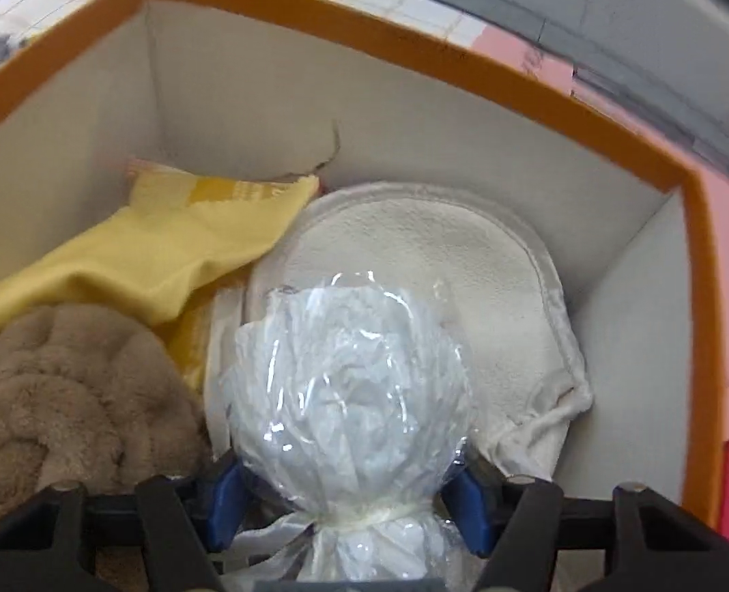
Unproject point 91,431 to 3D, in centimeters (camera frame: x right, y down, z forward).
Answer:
(-6.4, 3.1, 10.5)

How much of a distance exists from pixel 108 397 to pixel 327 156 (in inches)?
4.53

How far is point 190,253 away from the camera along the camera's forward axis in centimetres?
16.2

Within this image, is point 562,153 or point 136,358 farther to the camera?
point 562,153

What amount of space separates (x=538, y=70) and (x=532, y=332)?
0.26 metres

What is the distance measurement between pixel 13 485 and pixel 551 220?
178mm

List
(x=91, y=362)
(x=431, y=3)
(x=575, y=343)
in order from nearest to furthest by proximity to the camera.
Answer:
1. (x=91, y=362)
2. (x=575, y=343)
3. (x=431, y=3)

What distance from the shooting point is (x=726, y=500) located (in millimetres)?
83

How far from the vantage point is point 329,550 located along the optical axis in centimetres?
9.6

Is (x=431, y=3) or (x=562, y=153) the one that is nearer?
(x=562, y=153)

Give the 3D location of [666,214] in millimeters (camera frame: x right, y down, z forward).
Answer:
(99, -28, 146)

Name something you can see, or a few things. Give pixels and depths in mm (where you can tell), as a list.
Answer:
- yellow cloth [140,262]: 155 mm
- brown plush toy [65,399]
- orange-rimmed box [427,51]: 140 mm

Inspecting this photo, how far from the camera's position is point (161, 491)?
82mm

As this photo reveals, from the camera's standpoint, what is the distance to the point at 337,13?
0.14 metres

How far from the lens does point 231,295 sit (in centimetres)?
16.4

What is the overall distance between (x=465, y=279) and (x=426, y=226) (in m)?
0.02

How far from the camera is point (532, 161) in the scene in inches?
6.06

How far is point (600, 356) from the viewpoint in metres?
0.16
